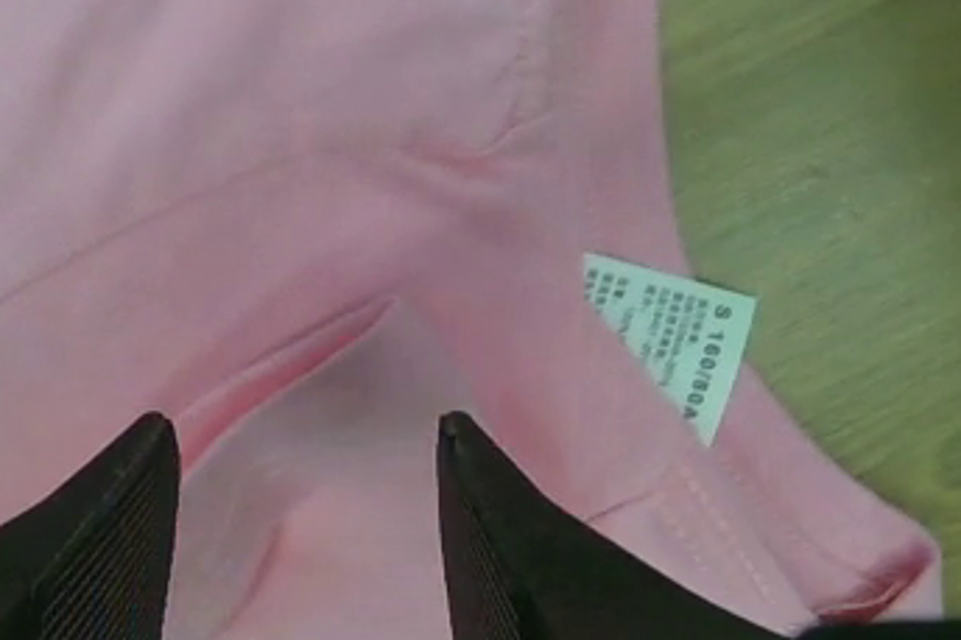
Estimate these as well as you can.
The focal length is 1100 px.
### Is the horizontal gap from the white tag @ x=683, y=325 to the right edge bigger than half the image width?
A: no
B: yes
A

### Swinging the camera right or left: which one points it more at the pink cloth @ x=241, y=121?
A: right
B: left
B

